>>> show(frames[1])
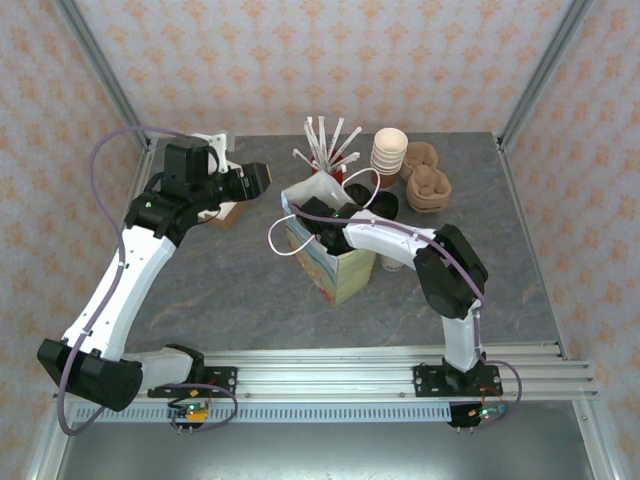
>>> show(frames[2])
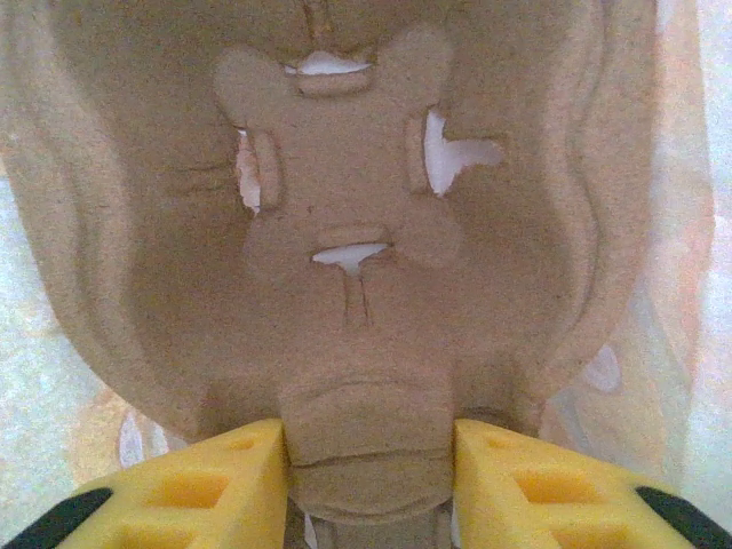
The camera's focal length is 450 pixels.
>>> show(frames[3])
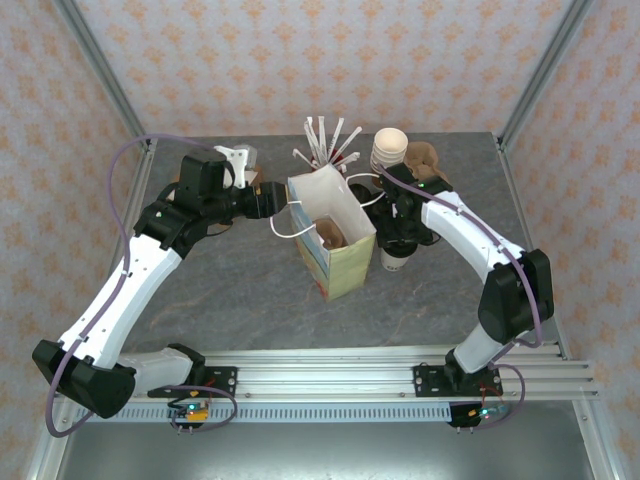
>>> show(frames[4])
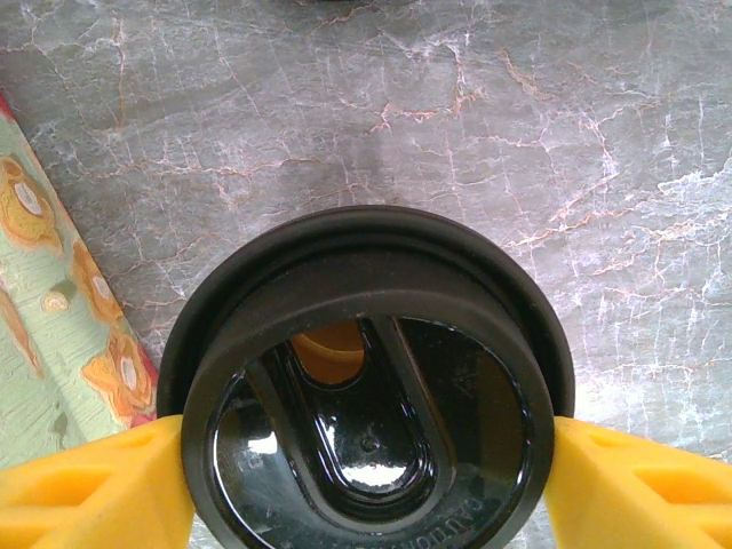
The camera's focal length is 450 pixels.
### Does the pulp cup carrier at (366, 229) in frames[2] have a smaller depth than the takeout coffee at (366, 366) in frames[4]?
No

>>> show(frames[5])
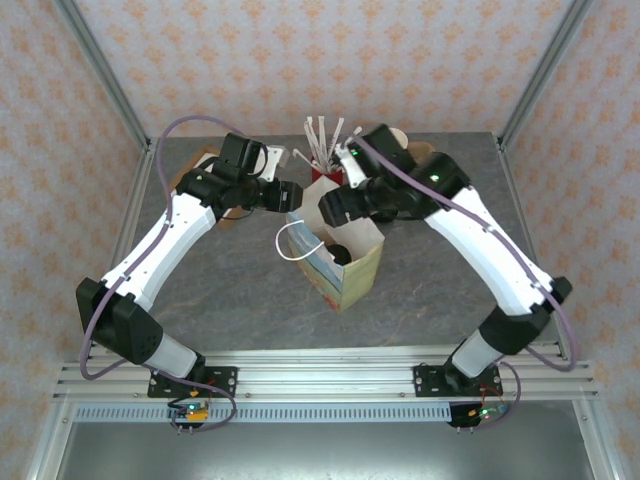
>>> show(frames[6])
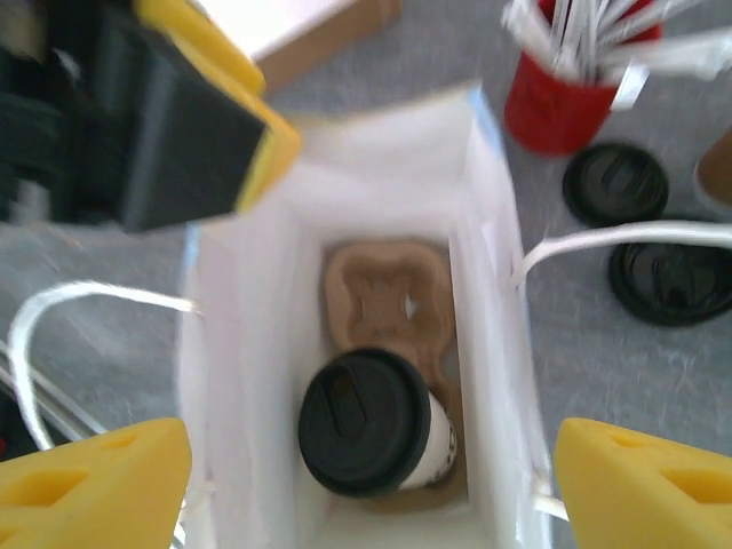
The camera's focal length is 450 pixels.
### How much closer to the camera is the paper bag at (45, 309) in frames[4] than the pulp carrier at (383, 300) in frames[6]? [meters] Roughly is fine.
0.25 meters

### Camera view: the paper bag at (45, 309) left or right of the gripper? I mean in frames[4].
Left

